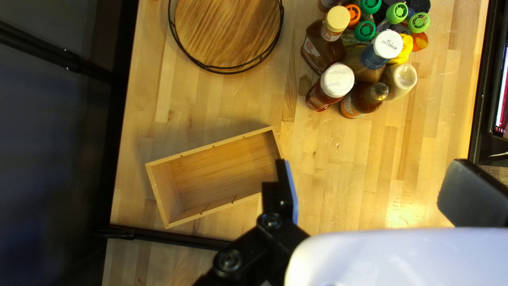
### If the fingers spread to 0.1 m, is the white cap seen at (337, 76) too wide for them? (Y/N)
N

### right or left: where does the white cap seen at (337, 76) have to go to get to the slanted wooden box seen at (207, 178)?
Left

### To put the slanted wooden box seen at (207, 178) at the white cap seen at (337, 76), which way in the frame must it move? Answer with up or down.
Up

